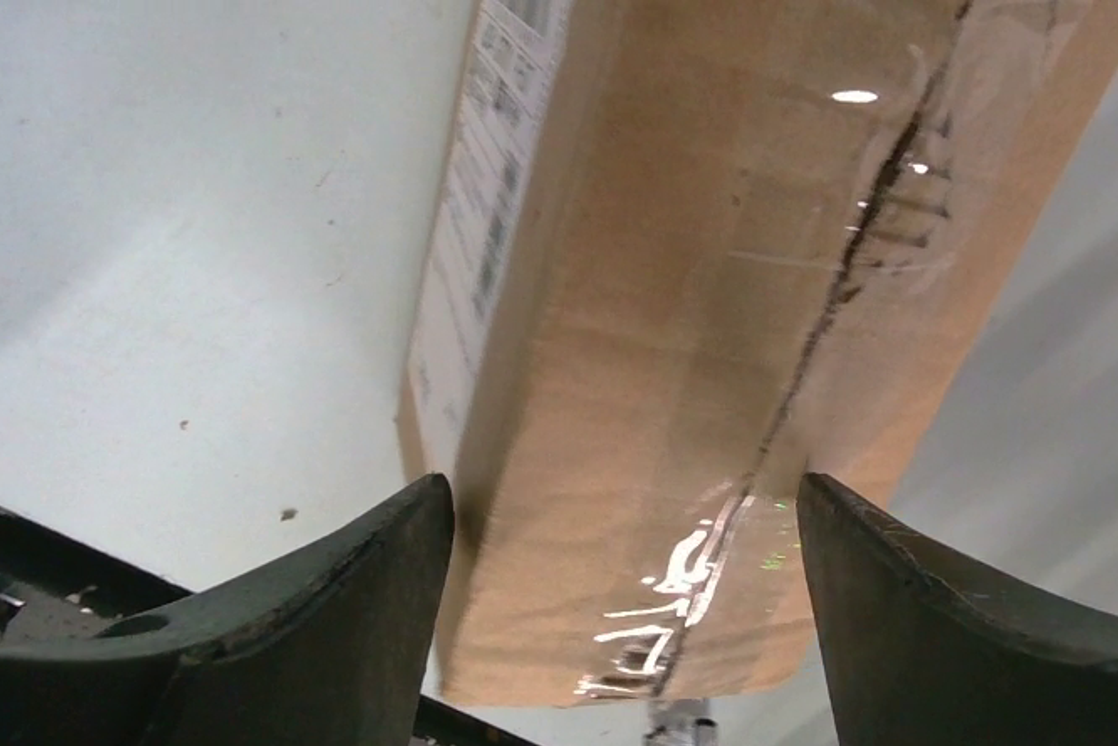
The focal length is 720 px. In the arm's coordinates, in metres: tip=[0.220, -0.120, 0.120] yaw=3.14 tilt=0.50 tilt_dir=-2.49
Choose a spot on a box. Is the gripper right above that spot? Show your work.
Box: pixel (752, 172)
Spot straight below the gripper: (624, 490)
Offset right in the image ≈ 0.020 m
Offset up in the image ≈ 0.065 m
Image right, in the arm's axes = (cos(yaw), sin(yaw)) = (cos(3.14), sin(3.14)) = (-1.000, 0.002)
Image up, in the arm's axes = (-sin(yaw), cos(yaw)) = (-0.002, -1.000)
Move = offset right * image right + offset up * image up = 0.020 * (-1.000, 0.002) + 0.065 * (-0.002, -1.000) = (-0.020, -0.065) m
Target = tip + move = (0.220, -0.120) + (-0.020, -0.065) = (0.200, -0.185) m
Length of the move = sqrt((-0.020)^2 + (-0.065)^2) = 0.068 m
Lined up (within 0.02 m)? 0.068 >= 0.02, so no
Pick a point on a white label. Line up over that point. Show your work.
White label: pixel (504, 91)
Spot straight below the gripper: (624, 490)
Offset right in the image ≈ -0.008 m
Offset up in the image ≈ 0.071 m
Image right, in the arm's axes = (cos(yaw), sin(yaw)) = (cos(3.14), sin(3.14)) = (-1.000, 0.002)
Image up, in the arm's axes = (-sin(yaw), cos(yaw)) = (-0.002, -1.000)
Move = offset right * image right + offset up * image up = -0.008 * (-1.000, 0.002) + 0.071 * (-0.002, -1.000) = (0.008, -0.071) m
Target = tip + move = (0.220, -0.120) + (0.008, -0.071) = (0.228, -0.191) m
Length of the move = sqrt(0.008^2 + (-0.071)^2) = 0.071 m
Lined up before the move (within 0.02 m)? 0.071 >= 0.02, so no
